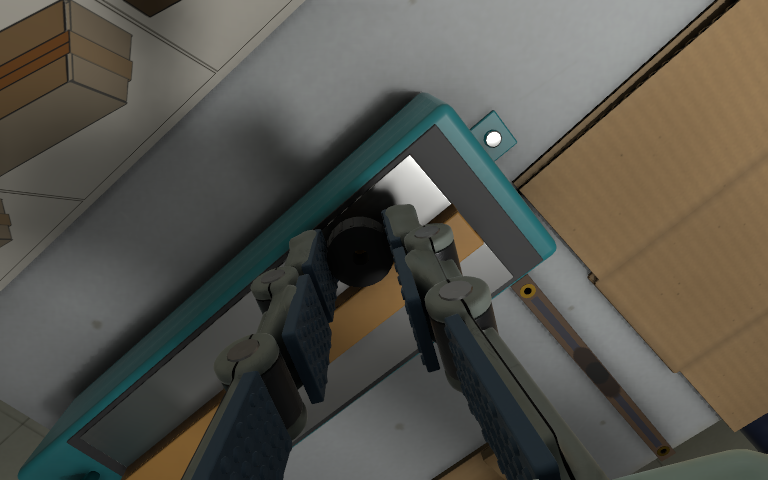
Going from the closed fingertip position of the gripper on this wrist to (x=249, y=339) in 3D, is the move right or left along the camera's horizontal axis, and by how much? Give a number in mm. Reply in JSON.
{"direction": "left", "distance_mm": 25}

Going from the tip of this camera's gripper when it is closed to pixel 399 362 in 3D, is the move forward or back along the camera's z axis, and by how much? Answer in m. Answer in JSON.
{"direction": "forward", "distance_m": 0.064}

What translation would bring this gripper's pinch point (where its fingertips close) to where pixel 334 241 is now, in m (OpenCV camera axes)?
(-0.010, -0.010, 0.006)

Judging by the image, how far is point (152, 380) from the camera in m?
0.225

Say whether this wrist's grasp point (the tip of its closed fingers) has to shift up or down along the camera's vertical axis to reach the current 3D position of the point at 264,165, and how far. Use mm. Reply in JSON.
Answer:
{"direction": "up", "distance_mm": 52}

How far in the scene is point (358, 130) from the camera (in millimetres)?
253

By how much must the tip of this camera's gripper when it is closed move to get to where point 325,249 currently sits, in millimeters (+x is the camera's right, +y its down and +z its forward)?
(-14, -6, 12)

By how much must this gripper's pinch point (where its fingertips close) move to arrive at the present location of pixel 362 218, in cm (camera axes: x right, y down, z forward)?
(0.0, -1.9, 1.1)

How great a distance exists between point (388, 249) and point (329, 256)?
0.90 inches

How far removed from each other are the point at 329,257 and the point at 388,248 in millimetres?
23

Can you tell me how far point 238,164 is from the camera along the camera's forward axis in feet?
0.838

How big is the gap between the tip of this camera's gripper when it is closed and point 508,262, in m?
0.082

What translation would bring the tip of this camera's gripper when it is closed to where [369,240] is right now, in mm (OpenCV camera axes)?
(3, -10, 6)

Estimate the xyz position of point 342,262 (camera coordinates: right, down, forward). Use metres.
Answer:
(-0.016, 0.009, 0.179)

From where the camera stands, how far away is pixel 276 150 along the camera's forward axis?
0.254m

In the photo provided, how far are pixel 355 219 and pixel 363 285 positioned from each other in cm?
2.6

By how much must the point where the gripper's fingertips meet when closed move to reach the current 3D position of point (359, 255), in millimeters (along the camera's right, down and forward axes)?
(-1, -4, 19)

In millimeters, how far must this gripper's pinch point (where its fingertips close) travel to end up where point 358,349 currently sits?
72

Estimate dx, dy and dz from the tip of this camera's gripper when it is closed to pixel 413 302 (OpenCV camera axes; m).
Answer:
(0.016, 0.006, -0.054)

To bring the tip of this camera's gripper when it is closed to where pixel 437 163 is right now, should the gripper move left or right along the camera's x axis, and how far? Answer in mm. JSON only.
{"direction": "right", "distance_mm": 32}
